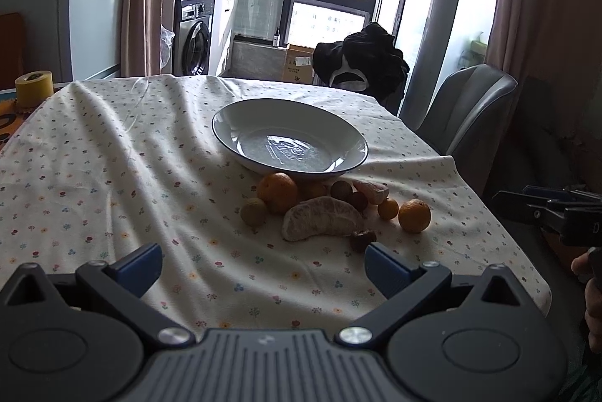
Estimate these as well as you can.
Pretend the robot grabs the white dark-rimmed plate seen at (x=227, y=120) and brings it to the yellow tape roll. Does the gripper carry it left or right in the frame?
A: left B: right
A
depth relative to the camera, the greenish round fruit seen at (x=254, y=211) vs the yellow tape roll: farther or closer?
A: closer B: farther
A
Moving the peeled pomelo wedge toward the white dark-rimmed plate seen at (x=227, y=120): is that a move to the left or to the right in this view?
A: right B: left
B
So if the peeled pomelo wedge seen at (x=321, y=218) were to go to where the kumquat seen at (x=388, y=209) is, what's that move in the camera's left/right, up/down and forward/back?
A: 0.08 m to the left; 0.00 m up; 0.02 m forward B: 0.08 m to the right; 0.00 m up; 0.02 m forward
B
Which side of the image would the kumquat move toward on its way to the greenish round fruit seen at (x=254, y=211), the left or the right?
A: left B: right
A
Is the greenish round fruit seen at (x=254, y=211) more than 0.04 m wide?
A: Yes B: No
B
